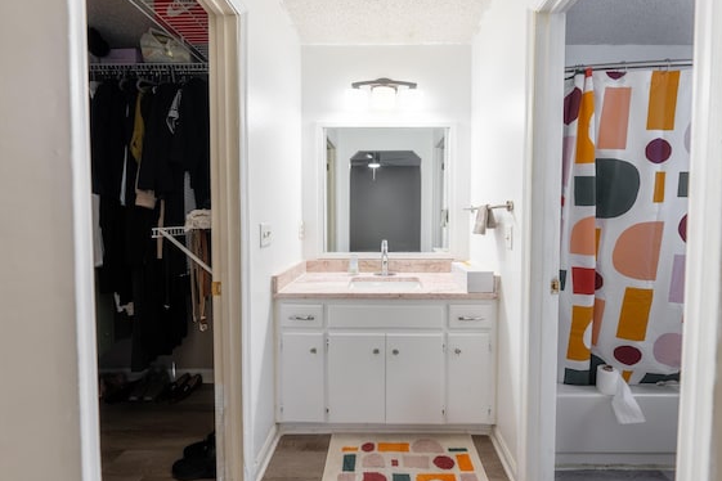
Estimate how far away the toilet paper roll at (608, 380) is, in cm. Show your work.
Edge pixels: (608, 364), (608, 396)
Real span ≈ 15.7 cm
Span in the image = 396 − 364 = 32 px
Focal length ≈ 370 px
Depth = focal length × real span ÷ span in the image = 370 × 15.7 ÷ 32 = 181.5 cm
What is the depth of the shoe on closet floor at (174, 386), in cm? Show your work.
Edge pixels: (157, 397), (191, 375)
Real span ≈ 25.8 cm
Span in the image = √((191 − 157)² + (397 − 375)²) = 40 px
Depth = focal length × real span ÷ span in the image = 370 × 25.8 ÷ 40 = 238.7 cm
